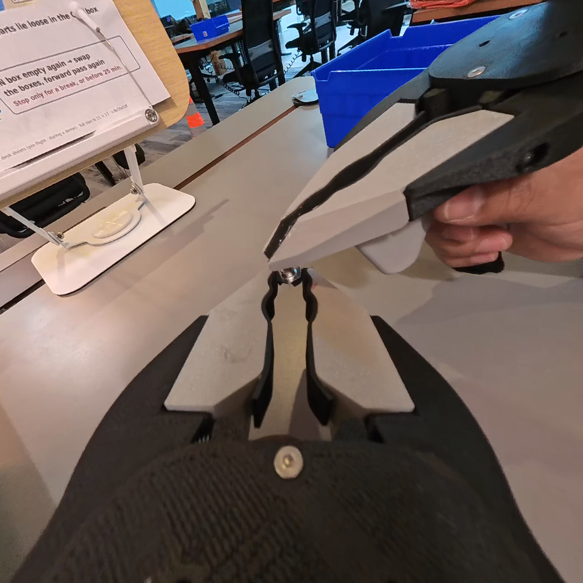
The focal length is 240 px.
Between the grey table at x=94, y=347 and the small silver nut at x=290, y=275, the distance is twenty-four centimetres.
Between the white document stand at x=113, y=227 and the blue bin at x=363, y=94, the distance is forty centimetres.
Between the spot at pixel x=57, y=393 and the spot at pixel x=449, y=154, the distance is thirty-three centimetres.
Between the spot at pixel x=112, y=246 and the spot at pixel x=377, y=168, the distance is thirty-eight centimetres.
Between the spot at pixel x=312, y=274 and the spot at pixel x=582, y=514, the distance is eighteen centimetres.
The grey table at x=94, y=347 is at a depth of twenty-five centimetres.
